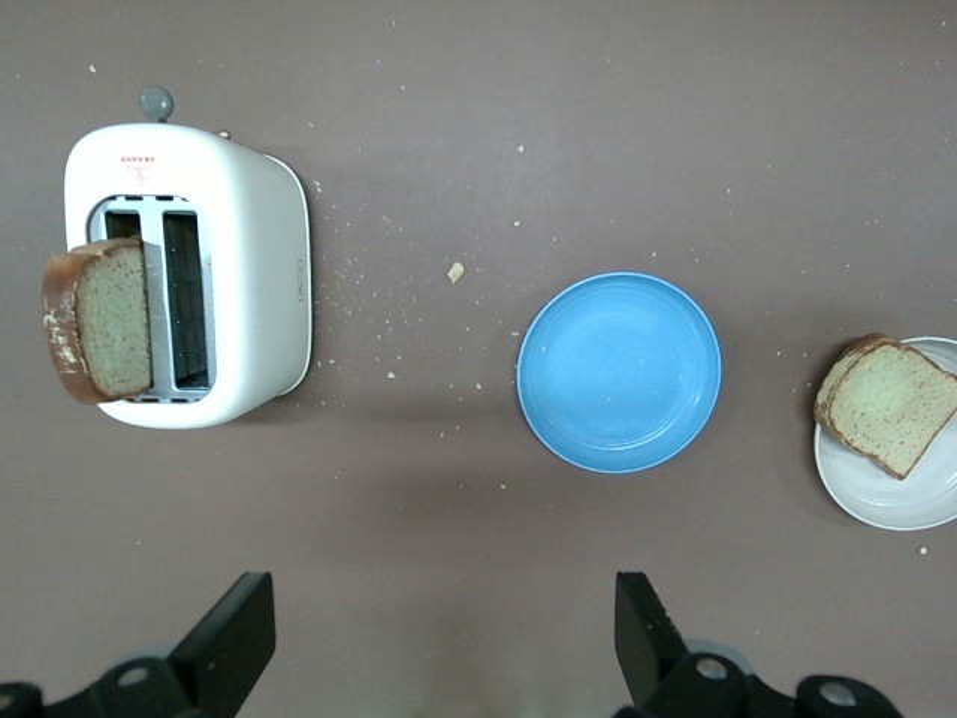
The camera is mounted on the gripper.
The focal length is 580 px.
the blue plate span across (cm)	19.7
the blue plate compared to the slice at x=94, y=284, nearer	slice
